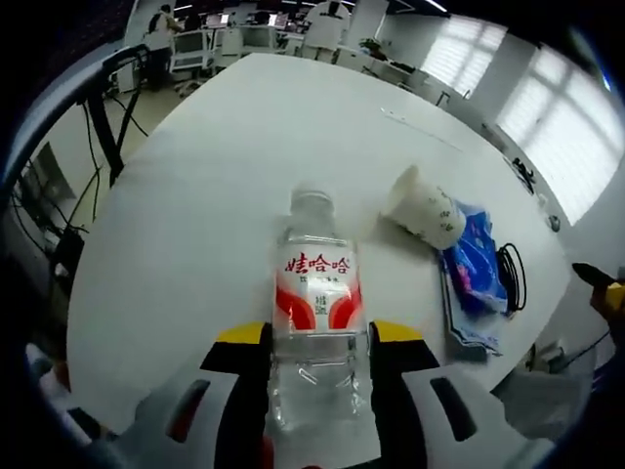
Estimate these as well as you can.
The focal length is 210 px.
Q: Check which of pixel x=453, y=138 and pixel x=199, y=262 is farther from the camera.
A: pixel x=453, y=138
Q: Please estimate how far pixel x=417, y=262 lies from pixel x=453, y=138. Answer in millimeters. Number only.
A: 630
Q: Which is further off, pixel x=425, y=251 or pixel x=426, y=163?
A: pixel x=426, y=163
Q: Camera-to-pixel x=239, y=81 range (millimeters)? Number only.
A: 373
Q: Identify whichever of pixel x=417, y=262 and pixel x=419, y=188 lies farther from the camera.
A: pixel x=417, y=262
